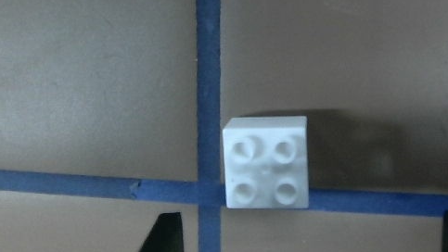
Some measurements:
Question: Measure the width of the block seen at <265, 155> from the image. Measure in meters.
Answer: 0.032 meters.

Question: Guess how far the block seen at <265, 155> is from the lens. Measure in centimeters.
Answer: 16.4 centimeters.

